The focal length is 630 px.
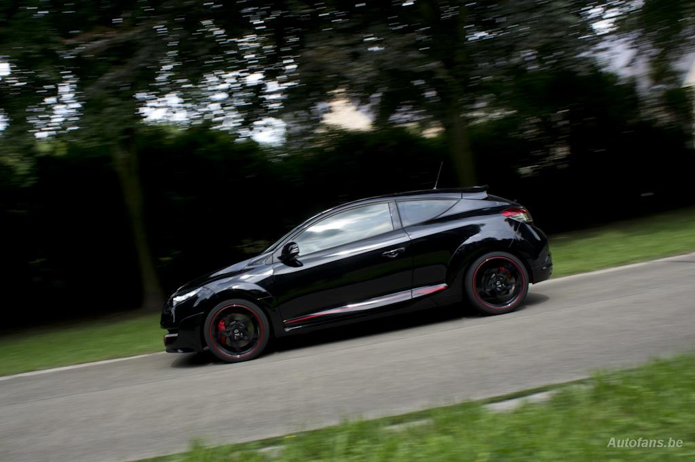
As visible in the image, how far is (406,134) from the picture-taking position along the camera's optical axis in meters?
15.1

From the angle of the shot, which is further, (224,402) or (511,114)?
(511,114)

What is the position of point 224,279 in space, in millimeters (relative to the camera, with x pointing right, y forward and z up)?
(-1410, 7184, -559)

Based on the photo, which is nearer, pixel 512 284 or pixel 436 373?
pixel 436 373

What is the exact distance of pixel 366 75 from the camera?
11836 millimetres

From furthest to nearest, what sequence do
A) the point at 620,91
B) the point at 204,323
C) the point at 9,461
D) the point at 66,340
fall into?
1. the point at 620,91
2. the point at 66,340
3. the point at 204,323
4. the point at 9,461

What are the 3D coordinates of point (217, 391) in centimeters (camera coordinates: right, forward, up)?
(-124, 596, -152)

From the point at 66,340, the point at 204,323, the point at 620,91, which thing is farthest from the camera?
the point at 620,91

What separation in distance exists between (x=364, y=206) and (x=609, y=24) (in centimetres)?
938

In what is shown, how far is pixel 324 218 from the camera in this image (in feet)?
24.6

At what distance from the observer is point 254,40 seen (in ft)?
42.3

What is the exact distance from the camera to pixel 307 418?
187 inches

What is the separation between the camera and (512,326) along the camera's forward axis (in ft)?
22.4

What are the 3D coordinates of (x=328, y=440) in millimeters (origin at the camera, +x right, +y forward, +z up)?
(-120, 4027, -1346)

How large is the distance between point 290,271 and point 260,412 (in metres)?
2.32

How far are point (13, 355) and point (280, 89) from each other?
6869mm

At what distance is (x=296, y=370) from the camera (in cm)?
634

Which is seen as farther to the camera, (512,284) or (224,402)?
(512,284)

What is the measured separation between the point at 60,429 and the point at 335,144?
33.3 ft

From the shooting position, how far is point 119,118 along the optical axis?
1105cm

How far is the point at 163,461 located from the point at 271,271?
3.24 meters

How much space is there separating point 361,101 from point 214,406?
846 cm

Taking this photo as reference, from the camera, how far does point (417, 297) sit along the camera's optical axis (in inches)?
286
